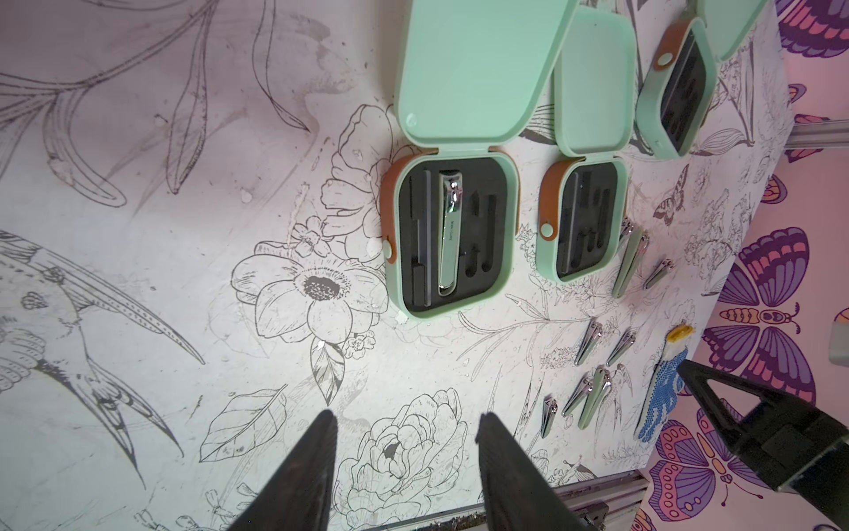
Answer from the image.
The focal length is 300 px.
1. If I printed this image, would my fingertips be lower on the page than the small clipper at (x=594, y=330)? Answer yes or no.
yes
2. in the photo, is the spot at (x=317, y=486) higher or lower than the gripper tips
lower
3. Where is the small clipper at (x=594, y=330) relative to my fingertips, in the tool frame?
right: 22.9 cm / down: 15.1 cm / forward: 23.0 cm
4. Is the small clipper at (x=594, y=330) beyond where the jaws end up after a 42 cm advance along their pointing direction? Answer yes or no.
no
